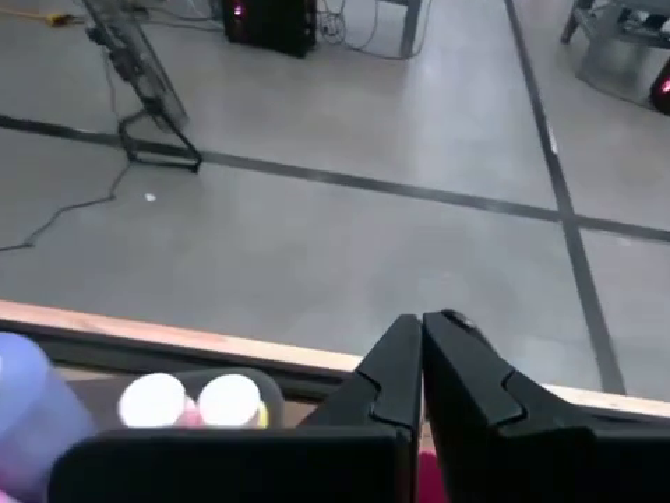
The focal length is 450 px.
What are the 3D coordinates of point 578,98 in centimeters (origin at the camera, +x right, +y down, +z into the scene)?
(147.2, -92.6, 257.4)

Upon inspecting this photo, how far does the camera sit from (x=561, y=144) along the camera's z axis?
2.206 metres

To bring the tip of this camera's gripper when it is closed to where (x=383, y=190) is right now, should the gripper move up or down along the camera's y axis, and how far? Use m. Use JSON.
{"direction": "up", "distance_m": 0.264}

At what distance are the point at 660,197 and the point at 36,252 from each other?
251.5 cm

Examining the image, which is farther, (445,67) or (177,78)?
(445,67)

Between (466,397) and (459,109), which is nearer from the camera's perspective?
(466,397)

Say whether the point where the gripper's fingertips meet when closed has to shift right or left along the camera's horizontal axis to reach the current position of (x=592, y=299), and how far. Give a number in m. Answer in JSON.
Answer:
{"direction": "right", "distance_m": 0.894}

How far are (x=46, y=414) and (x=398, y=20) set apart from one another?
296.2 centimetres

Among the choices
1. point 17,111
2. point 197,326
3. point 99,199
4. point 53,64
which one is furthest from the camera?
point 53,64

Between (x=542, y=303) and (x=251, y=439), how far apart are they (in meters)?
1.619

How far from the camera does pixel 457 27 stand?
3.083m

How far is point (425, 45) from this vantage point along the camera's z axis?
282.1cm

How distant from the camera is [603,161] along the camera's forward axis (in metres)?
2.135

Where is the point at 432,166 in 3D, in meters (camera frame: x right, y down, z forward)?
(0.432, -0.373, 1.958)

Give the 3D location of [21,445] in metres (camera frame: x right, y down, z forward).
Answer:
(-0.114, 0.071, 0.177)

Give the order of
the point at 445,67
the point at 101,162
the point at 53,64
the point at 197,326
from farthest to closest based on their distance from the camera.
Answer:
the point at 445,67
the point at 53,64
the point at 101,162
the point at 197,326

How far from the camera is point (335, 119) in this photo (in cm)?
214.3

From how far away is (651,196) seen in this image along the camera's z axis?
1974 mm

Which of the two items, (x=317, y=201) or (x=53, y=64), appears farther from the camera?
(x=53, y=64)

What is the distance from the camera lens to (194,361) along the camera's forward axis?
32.9 cm

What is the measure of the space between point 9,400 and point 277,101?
7.145 feet

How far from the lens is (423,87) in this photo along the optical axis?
2.452 metres

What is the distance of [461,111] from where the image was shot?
232.2 centimetres

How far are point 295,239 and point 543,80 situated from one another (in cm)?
207.7

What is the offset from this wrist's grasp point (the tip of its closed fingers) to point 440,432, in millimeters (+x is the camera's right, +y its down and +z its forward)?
(-3, 15, -26)

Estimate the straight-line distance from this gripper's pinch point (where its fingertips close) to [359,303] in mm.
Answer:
1323

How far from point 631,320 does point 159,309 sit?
153.5 cm
